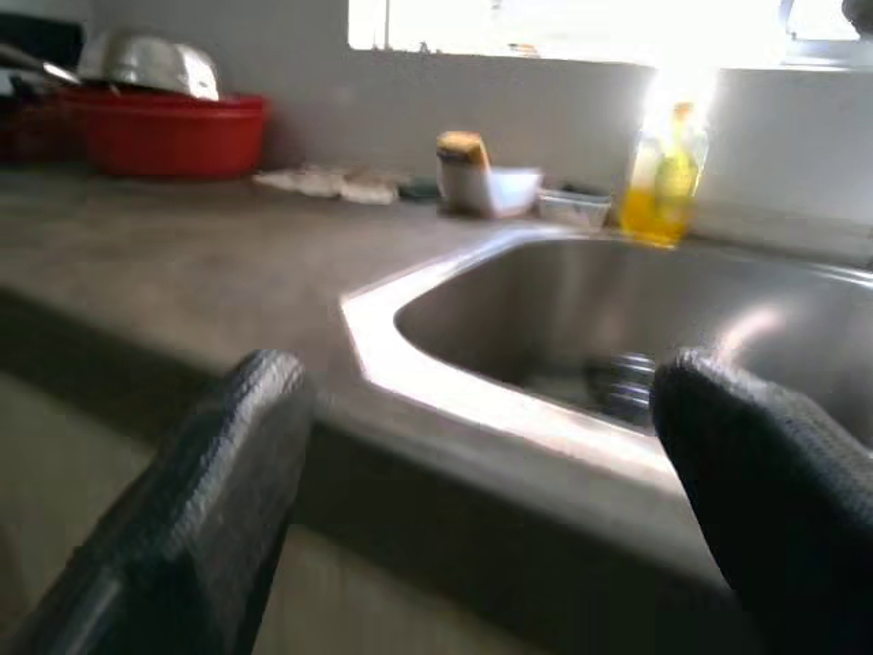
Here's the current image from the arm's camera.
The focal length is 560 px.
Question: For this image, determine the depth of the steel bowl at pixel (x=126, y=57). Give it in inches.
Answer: approx. 30.2 in

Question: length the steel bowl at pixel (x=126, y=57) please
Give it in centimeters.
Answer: approx. 18.0 cm

